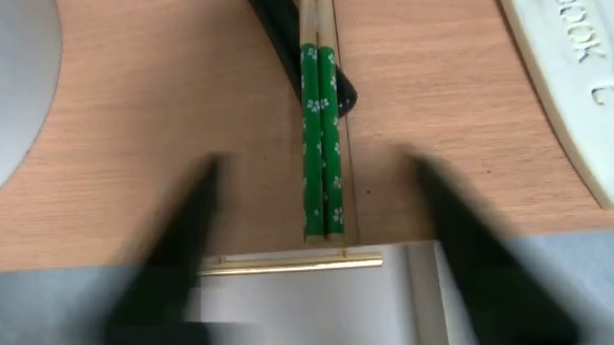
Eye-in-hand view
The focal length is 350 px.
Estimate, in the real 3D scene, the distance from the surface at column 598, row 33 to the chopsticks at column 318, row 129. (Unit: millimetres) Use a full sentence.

The straight-line distance between the surface at column 598, row 33 and the chopsticks at column 318, row 129 is 132 millimetres.

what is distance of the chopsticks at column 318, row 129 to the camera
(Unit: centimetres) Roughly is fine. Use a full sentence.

The z-distance from the camera to the chopsticks at column 318, row 129 is 13 centimetres.

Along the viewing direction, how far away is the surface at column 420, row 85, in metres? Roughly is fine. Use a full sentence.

The camera is separated from the surface at column 420, row 85 by 0.16 metres.

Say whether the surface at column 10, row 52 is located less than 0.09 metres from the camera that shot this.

no

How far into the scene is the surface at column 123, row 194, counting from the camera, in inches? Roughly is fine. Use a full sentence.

Along the camera's viewing axis, the surface at column 123, row 194 is 6 inches out.

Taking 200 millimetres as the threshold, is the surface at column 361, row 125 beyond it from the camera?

no

